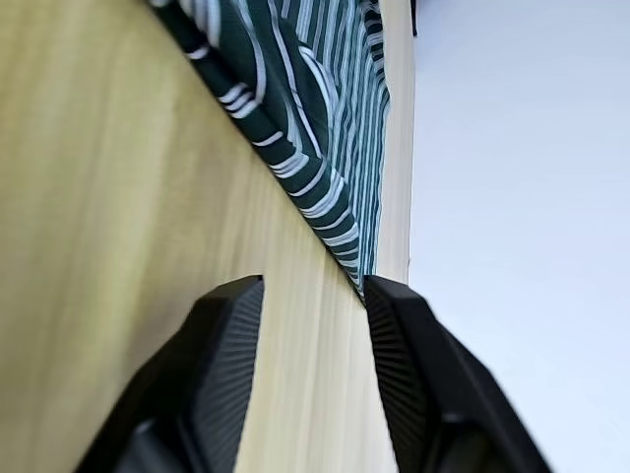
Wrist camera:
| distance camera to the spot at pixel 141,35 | 109 millimeters |
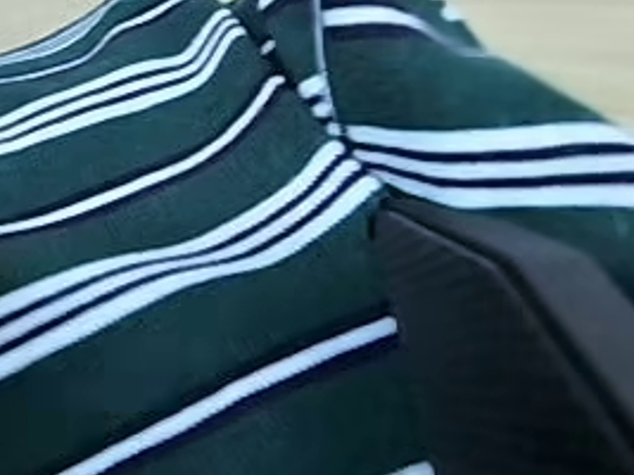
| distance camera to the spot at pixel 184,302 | 105 millimeters |
